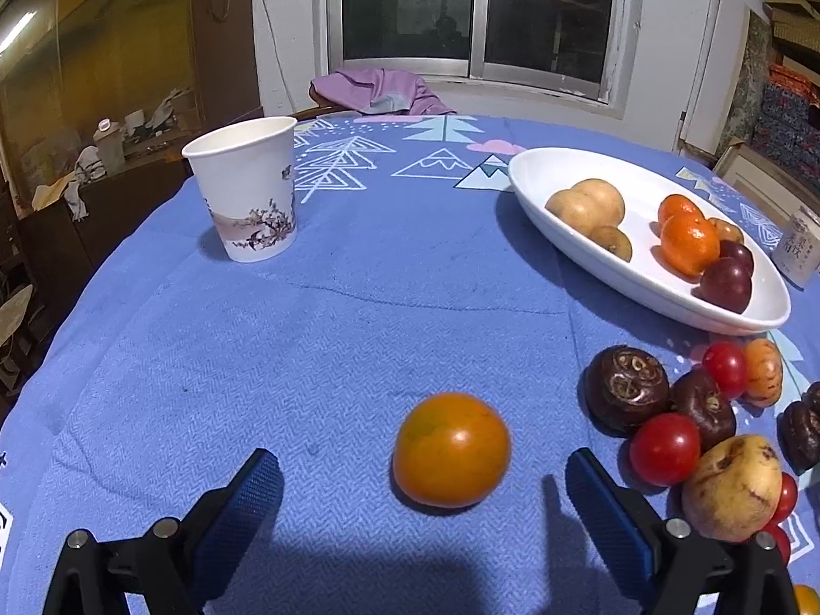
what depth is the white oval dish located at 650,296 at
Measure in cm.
Depth: 15.9cm.

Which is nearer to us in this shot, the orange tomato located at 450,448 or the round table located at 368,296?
The orange tomato is nearer.

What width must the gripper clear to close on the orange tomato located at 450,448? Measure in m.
Best guess: 0.037m.

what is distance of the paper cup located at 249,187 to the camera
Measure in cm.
Roughly 17.2cm.

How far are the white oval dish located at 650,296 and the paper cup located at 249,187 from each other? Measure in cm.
That's roughly 22.7cm.

